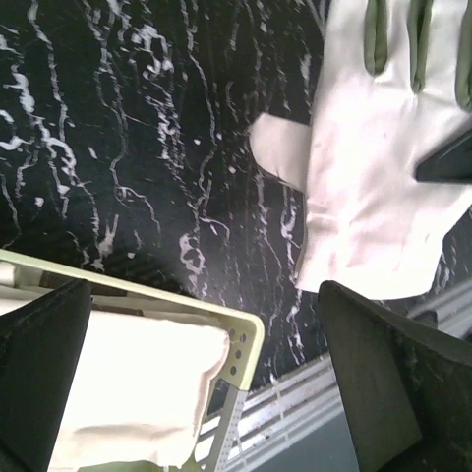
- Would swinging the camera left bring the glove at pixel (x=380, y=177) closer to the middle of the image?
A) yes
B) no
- B) no
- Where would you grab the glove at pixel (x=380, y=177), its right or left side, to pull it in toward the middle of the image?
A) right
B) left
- B) left
